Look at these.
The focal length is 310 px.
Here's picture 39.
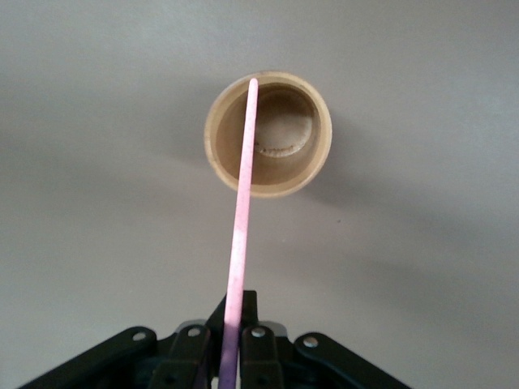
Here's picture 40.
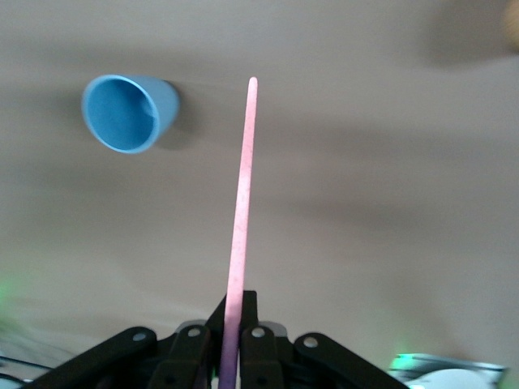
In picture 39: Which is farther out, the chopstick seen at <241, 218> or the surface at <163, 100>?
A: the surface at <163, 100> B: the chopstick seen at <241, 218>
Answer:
A
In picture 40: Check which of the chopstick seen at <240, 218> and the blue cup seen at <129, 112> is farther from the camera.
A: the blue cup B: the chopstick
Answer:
A
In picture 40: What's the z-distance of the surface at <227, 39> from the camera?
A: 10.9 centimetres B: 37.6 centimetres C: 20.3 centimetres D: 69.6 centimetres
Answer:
B
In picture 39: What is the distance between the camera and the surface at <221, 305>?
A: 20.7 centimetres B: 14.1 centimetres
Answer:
B
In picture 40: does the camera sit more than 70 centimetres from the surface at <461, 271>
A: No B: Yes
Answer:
A
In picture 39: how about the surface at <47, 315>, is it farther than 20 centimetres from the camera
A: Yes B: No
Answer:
A
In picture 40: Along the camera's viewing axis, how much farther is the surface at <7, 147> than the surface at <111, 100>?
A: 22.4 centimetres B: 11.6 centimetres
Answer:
B
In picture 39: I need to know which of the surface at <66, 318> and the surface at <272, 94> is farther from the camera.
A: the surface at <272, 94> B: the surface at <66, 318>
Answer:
B
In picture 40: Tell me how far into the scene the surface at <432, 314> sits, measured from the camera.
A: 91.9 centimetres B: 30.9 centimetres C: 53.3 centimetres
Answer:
C
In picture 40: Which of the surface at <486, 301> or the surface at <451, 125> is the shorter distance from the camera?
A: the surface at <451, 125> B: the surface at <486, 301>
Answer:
A
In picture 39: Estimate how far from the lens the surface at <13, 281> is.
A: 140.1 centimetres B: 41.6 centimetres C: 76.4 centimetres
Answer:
B
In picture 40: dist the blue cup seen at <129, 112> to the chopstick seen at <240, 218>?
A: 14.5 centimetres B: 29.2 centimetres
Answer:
B
